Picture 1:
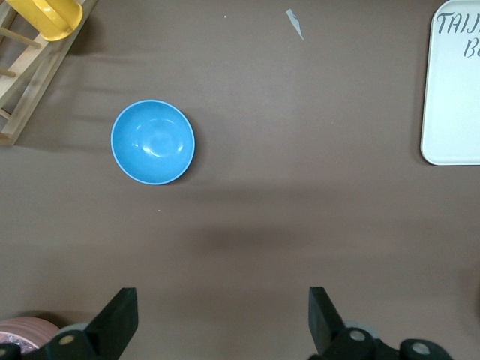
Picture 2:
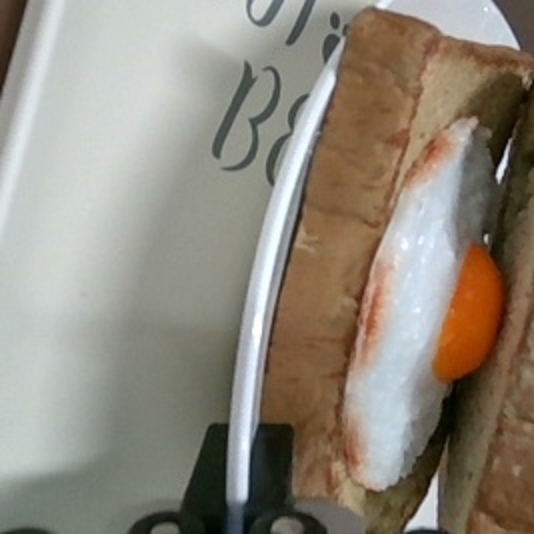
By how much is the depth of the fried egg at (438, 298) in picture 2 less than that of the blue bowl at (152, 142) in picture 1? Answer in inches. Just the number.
13.1
